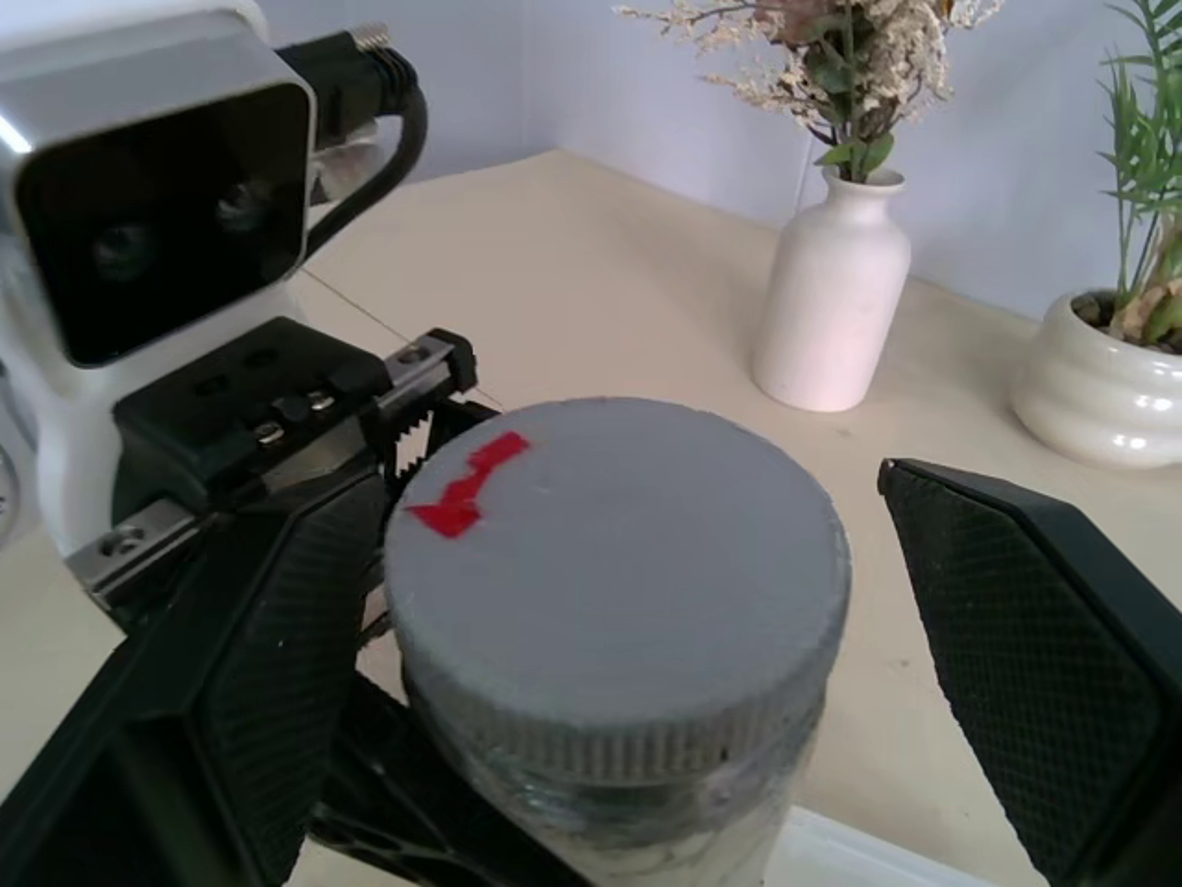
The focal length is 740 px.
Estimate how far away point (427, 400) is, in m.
0.144
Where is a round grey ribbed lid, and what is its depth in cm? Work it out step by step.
Pixel: (634, 618)
Edge pixels: (388, 591), (848, 591)
Span in pixels = 848 - 388 = 460 px
Actual span ≈ 4.5 cm
Depth = focal length × actual span / span in pixels = 740 × 4.5 / 460 = 7.2 cm
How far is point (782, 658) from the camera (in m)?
0.065
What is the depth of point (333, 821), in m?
0.102
